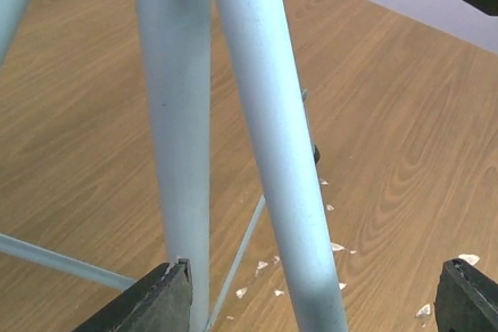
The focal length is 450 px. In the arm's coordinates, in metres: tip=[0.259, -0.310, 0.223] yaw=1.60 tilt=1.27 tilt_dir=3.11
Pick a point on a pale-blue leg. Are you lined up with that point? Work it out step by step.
Pale-blue leg: pixel (289, 227)
Spot straight below the gripper: (303, 315)
Error right in the image: about -0.006 m
Error up in the image: about 0.012 m
Image right, in the arm's axes = (cos(yaw), sin(yaw)) = (cos(1.60), sin(1.60)) = (-0.029, 1.000)
Image up, in the arm's axes = (-sin(yaw), cos(yaw)) = (-1.000, -0.029)
Move = error right * image right + error up * image up = -0.006 * (-0.029, 1.000) + 0.012 * (-1.000, -0.029) = (-0.012, -0.006) m
Target = tip + move = (0.259, -0.310) + (-0.012, -0.006) = (0.247, -0.316) m
Distance to move = sqrt((-0.012)^2 + (-0.006)^2) = 0.013 m
Lined up (within 0.02 m)? 0.013 < 0.02, so yes
